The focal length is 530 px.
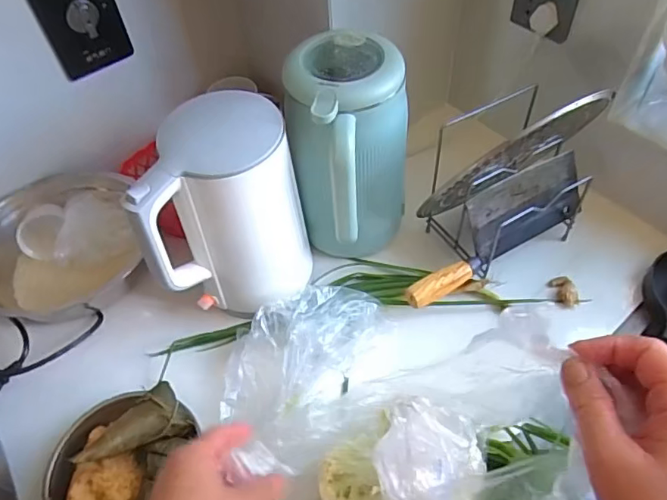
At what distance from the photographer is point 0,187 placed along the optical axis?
706 millimetres

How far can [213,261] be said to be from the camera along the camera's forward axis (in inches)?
23.71

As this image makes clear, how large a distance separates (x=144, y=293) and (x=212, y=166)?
11.75 inches

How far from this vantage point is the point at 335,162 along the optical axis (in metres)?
0.539

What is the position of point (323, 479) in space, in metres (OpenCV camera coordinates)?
(-0.009, 0.216, 0.496)

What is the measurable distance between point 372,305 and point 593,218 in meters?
0.351

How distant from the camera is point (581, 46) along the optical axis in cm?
67.9

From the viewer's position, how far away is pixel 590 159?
0.778 metres

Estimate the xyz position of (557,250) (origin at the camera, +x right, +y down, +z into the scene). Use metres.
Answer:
(0.315, 0.000, 0.741)

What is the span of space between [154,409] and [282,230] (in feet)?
0.761

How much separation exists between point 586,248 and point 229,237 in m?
0.486

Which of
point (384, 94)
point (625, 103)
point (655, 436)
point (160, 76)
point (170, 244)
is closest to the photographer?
point (655, 436)

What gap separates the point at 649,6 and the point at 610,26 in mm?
51

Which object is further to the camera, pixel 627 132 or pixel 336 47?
pixel 627 132

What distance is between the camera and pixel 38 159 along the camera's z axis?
0.732 m

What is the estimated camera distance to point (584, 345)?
30.7 centimetres

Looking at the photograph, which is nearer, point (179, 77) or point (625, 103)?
point (625, 103)

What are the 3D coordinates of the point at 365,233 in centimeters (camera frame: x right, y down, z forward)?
(4.1, -2.1, 68.0)

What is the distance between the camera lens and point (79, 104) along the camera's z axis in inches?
29.00

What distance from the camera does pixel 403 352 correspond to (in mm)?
671

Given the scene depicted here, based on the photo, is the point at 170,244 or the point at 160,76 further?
the point at 160,76

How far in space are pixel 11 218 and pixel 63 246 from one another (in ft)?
0.354

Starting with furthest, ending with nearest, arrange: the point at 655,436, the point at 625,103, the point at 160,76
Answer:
the point at 160,76 > the point at 625,103 > the point at 655,436
